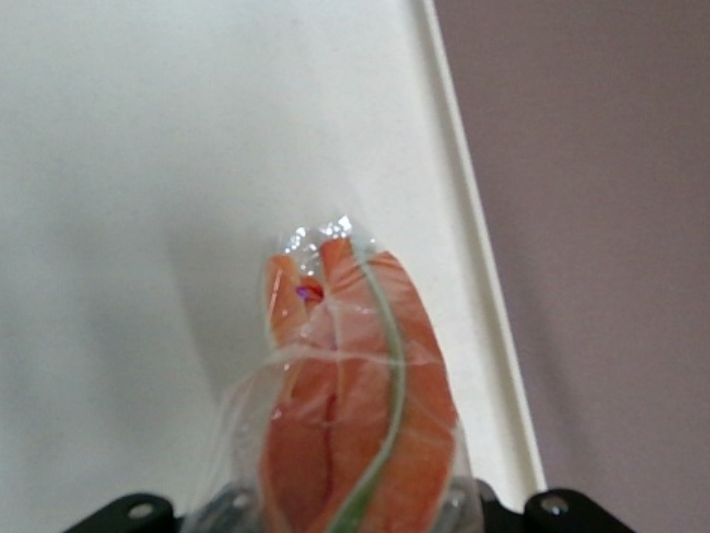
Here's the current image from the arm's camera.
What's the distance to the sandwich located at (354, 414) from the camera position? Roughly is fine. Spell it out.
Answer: One hundred nine millimetres.
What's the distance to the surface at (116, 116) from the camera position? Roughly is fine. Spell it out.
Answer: Two hundred one millimetres.
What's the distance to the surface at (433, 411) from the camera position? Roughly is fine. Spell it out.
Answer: One hundred twelve millimetres.
